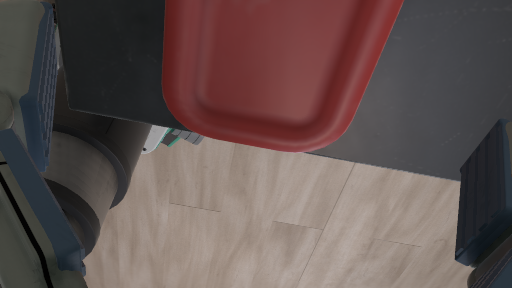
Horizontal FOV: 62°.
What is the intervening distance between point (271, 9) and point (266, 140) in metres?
0.07

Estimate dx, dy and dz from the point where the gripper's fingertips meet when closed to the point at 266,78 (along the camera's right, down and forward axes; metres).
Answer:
(-0.001, -0.017, 0.080)

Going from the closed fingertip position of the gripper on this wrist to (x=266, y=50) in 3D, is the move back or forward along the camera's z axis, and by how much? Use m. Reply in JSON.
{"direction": "forward", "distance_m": 0.070}

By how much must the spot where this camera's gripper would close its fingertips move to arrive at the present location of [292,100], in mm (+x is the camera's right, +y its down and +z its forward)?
(12, -7, 87)

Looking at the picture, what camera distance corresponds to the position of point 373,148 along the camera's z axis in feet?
0.85

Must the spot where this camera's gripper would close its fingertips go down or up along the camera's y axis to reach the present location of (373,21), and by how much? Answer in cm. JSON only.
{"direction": "up", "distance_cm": 3.7}

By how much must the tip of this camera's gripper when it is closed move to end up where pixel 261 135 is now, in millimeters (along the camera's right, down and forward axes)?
(-3, 10, 99)

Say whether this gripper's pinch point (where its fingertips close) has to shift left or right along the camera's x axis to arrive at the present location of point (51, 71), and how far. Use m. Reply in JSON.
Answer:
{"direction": "left", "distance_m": 0.058}

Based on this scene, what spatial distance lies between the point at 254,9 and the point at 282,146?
76 millimetres

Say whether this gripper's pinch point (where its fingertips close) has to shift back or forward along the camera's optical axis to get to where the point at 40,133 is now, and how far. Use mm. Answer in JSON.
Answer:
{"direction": "back", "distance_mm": 35}

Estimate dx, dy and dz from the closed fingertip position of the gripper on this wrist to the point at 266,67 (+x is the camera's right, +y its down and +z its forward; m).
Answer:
(-0.001, -0.022, 0.076)

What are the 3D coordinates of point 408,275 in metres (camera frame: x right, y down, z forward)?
(0.621, 0.535, 1.733)

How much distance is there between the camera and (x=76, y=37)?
0.736 feet

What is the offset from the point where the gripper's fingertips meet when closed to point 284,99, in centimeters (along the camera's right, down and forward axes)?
(0.8, -0.8, 8.7)

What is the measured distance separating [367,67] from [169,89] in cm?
9.5

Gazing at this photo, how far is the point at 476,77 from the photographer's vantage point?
0.734 feet

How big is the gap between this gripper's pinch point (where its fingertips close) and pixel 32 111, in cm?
6.6

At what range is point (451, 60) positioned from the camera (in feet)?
0.72

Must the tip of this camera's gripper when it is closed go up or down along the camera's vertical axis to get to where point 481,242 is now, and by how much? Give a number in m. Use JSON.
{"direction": "down", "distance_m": 0.038}

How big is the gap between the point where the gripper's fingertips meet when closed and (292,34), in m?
0.07
